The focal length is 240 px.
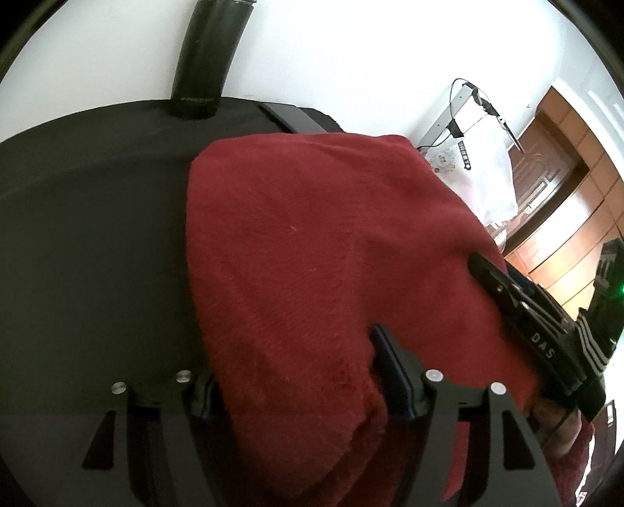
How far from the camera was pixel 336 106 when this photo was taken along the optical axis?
42.5cm

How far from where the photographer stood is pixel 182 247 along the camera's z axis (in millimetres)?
131

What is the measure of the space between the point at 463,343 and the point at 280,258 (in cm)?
11.5

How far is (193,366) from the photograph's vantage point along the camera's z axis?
0.319ft

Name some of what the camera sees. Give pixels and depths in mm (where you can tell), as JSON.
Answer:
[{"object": "folded red knit garment", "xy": [312, 253], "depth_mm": 114}, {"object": "black table", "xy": [78, 234]}]

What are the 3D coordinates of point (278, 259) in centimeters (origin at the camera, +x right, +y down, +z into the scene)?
(-1.2, -0.3, 10.8)

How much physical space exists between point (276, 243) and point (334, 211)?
4.2 centimetres

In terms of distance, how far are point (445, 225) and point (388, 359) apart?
0.390ft

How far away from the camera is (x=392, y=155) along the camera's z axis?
181 millimetres

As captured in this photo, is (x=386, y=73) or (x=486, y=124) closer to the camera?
(x=386, y=73)

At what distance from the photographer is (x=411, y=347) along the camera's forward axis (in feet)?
0.36

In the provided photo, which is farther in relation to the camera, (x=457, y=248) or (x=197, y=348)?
(x=457, y=248)

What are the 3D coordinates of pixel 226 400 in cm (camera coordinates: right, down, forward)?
(-2.9, 4.9, 7.4)

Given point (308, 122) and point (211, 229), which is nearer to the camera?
point (211, 229)

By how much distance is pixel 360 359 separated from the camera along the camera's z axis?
88 millimetres

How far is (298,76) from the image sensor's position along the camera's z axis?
1.032 ft

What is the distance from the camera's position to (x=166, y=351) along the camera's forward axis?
95 mm
